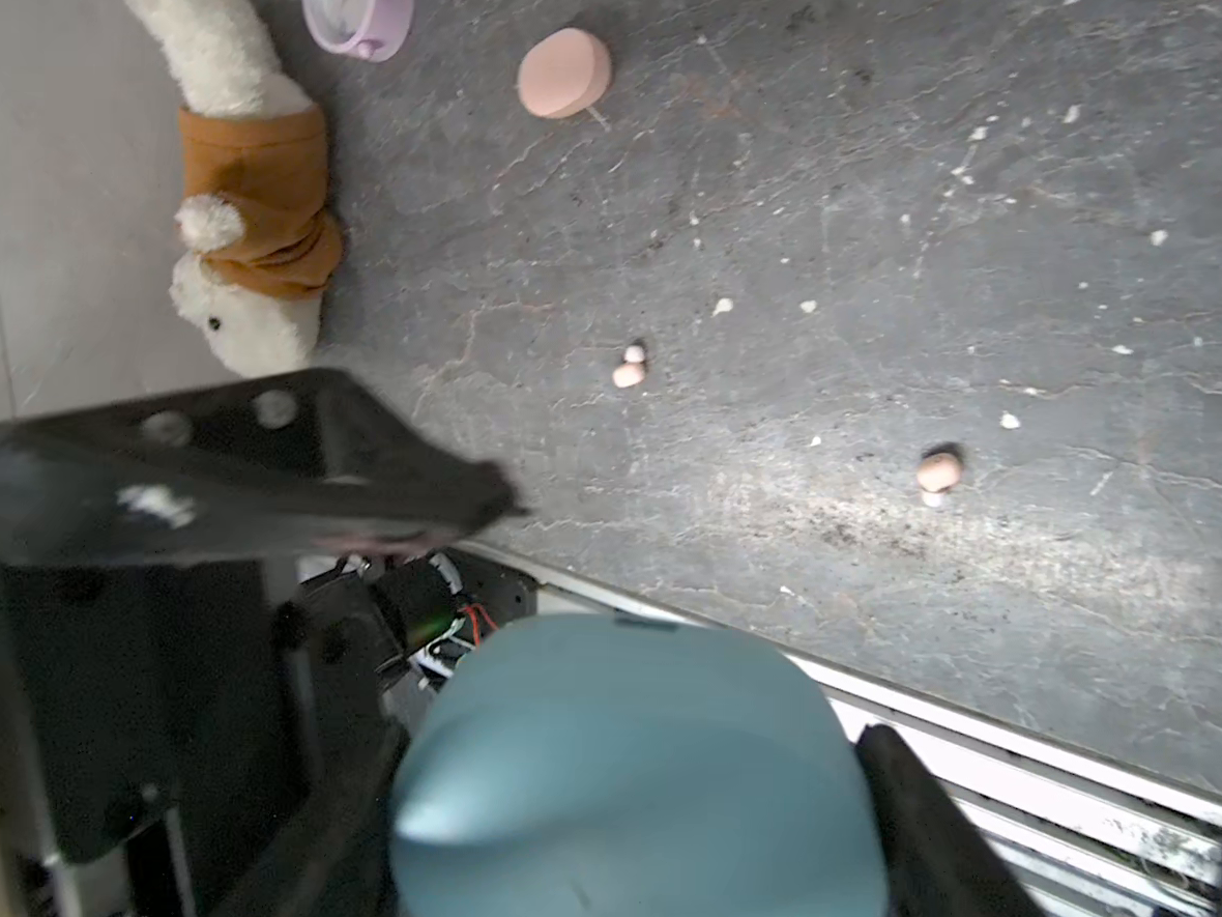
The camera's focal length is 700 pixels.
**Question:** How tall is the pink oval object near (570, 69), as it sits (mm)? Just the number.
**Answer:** 25

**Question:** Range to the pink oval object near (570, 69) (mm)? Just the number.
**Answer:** 418

